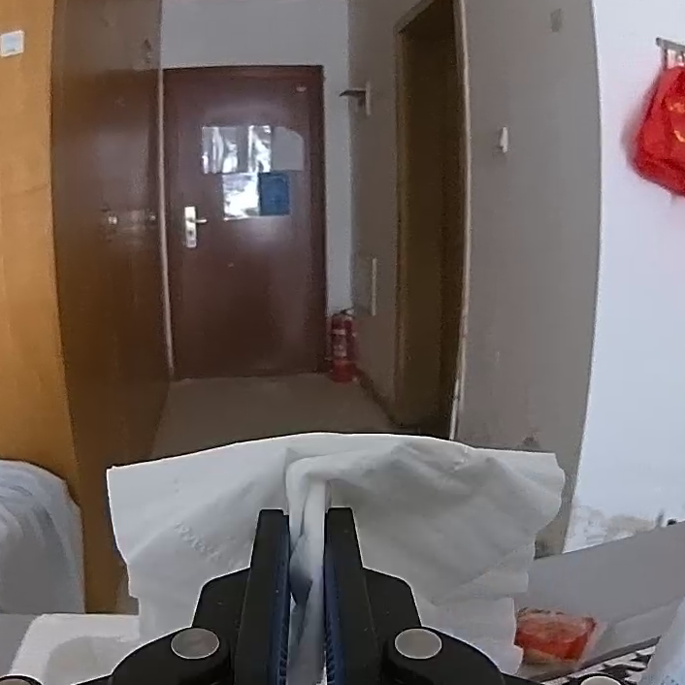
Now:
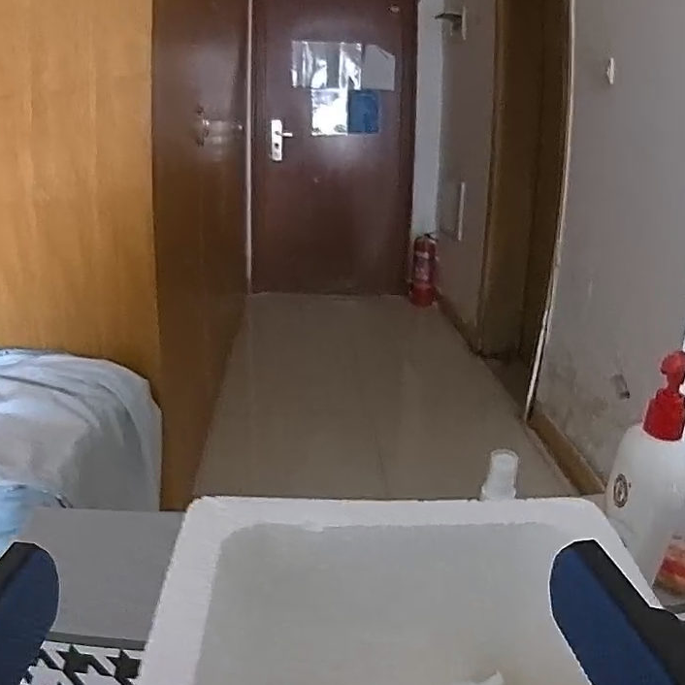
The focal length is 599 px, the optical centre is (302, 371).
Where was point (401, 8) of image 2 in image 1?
[307, 87]
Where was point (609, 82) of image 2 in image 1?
[503, 151]
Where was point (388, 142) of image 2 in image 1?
[300, 222]
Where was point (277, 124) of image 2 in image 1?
[190, 211]
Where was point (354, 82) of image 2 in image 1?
[264, 165]
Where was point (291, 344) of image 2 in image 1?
[214, 431]
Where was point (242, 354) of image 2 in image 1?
[166, 444]
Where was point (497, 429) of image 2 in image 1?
hidden
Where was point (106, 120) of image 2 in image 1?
[11, 230]
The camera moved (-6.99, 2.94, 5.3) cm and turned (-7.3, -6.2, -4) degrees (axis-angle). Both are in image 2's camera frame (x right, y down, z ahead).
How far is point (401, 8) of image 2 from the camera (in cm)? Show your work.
Same point in image 1: (307, 87)
Lens distortion: too large to triangulate
Estimated depth ≈ 320.3 cm
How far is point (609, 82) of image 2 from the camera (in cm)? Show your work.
Same point in image 1: (503, 151)
Lens distortion: too large to triangulate
Estimated depth ≈ 149.4 cm
